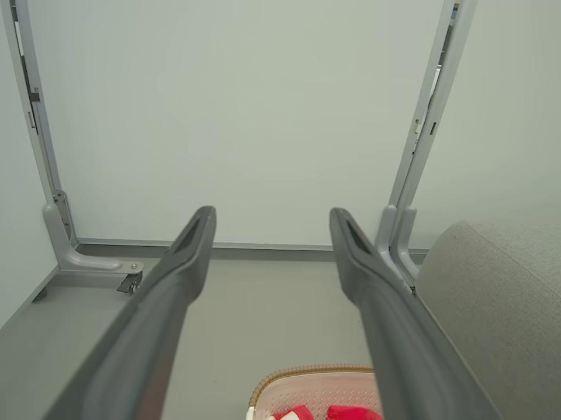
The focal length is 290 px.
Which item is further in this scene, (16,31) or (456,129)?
(456,129)

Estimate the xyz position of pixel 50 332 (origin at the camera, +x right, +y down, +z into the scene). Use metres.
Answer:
(-0.537, 0.288, 0.628)

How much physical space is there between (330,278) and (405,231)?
283 millimetres

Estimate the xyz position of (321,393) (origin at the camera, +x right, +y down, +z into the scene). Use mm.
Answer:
(71, 317, 501)

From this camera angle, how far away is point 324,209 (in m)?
0.881

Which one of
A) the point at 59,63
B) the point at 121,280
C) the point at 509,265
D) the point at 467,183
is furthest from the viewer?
the point at 467,183

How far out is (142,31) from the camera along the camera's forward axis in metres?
0.601

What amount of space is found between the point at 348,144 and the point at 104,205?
70.8 centimetres

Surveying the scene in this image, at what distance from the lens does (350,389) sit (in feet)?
1.665

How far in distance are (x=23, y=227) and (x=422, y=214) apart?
106.9 cm

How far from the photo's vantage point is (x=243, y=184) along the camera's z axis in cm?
80.8

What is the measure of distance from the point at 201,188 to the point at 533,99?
972 mm

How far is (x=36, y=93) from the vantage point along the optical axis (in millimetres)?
615

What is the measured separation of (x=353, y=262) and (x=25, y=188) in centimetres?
74.4

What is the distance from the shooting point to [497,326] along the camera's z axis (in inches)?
19.85

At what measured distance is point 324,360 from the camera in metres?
0.663

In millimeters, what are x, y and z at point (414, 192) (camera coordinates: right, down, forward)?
(409, -54, 893)

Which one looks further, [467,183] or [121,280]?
[467,183]

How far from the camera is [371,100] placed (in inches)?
29.53

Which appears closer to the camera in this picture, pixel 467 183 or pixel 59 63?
pixel 59 63

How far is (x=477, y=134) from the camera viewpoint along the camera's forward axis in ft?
2.726

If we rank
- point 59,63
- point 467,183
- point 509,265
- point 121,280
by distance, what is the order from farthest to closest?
point 467,183 > point 121,280 > point 59,63 > point 509,265

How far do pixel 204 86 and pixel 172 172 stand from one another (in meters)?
0.243
